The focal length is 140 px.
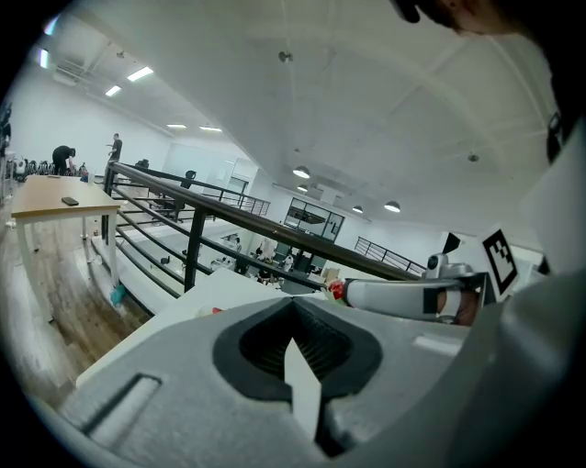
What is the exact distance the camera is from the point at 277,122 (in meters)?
3.35

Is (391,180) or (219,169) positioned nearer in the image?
(391,180)

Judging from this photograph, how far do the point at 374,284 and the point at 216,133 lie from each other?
6624 millimetres

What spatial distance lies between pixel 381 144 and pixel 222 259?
6.23m

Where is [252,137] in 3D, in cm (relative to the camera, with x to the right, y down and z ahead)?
(-106.7, -253.4, 310.2)

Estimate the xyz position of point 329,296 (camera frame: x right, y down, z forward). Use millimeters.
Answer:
(33, 58, 118)

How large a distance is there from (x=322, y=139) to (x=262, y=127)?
5.783 ft

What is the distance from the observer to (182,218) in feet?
7.72

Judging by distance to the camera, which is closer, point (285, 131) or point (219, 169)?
point (285, 131)

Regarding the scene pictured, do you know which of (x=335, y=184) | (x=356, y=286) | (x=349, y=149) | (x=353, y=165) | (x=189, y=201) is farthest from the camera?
(x=335, y=184)

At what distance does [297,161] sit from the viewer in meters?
5.11

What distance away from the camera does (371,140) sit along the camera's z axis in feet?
9.59

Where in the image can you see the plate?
(211, 311)

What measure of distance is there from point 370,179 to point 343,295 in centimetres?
557.8

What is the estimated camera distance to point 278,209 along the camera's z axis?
7893 millimetres

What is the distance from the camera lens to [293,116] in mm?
2975

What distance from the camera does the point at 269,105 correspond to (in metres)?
2.65

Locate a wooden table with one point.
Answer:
[59,196]

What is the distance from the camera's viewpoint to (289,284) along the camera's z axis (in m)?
4.92
